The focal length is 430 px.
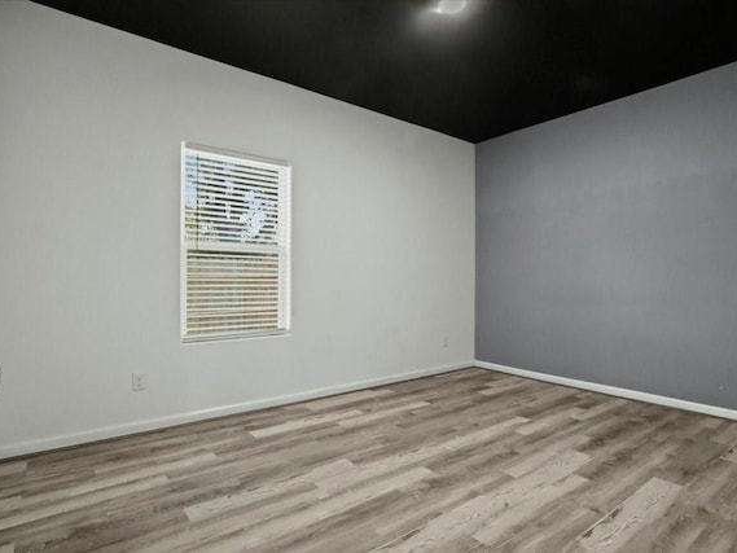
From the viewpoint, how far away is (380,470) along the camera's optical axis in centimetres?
241

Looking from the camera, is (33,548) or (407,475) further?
(407,475)

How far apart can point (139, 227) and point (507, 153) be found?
3929mm

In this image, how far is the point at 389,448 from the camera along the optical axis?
8.92 feet

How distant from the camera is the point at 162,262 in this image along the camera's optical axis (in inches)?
120

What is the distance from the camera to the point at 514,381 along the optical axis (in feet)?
14.9

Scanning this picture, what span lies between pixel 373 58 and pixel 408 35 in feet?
1.26

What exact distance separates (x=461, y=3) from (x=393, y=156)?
1.90 m

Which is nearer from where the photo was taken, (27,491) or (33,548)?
(33,548)

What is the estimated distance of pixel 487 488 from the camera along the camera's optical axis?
2.20m

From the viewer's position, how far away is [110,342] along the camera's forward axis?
2.84 metres

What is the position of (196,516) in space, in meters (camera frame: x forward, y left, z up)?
(1.94, 0.78, -1.08)

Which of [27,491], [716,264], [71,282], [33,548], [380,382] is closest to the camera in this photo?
[33,548]

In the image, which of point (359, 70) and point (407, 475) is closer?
point (407, 475)

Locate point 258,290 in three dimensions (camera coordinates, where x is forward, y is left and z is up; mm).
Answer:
(3582, 918, -119)

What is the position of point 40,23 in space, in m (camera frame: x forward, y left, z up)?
(2.64, 2.02, 1.55)

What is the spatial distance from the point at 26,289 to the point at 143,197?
890mm

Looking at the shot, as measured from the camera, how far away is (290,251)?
3708 mm

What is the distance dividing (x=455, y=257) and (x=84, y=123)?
12.3 ft

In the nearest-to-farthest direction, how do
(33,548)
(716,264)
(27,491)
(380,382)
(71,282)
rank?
(33,548)
(27,491)
(71,282)
(716,264)
(380,382)

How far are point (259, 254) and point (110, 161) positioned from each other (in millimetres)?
1231

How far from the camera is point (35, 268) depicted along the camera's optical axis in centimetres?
260

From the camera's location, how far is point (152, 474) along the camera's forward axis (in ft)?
7.70
